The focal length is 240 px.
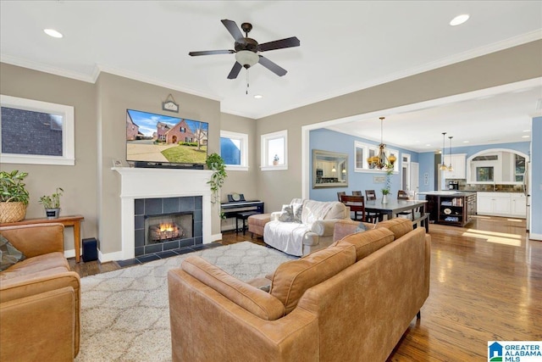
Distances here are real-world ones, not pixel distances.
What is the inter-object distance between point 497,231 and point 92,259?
331 inches

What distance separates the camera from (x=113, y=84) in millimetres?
3730

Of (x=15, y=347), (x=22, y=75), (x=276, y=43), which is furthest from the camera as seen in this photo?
(x=22, y=75)

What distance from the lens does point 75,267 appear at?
351 cm

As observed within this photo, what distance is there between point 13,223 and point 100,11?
2.88 m

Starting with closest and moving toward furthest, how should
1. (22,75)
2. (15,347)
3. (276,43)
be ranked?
(15,347), (276,43), (22,75)

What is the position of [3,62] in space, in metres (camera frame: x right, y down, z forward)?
(-3.70, -1.64, 3.38)

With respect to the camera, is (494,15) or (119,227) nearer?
(494,15)

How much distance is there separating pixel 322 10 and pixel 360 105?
7.05 feet

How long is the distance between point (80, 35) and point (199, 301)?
340 centimetres

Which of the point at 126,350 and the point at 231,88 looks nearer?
the point at 126,350

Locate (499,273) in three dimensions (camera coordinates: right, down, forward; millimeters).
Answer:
(3023, 1222, 3238)

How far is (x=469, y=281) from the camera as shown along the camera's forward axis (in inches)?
119

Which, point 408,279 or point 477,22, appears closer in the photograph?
point 408,279

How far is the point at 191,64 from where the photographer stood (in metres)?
3.59

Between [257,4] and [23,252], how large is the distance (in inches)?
131

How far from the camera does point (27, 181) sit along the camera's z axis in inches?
141

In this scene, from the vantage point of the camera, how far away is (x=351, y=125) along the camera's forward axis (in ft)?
21.7

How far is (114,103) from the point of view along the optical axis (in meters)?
3.76

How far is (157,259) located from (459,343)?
148 inches

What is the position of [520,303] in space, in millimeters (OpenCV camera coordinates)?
(2516, 1230, 2467)

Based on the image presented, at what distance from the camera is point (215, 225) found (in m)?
4.98

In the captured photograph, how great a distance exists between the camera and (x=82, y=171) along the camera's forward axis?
3977mm
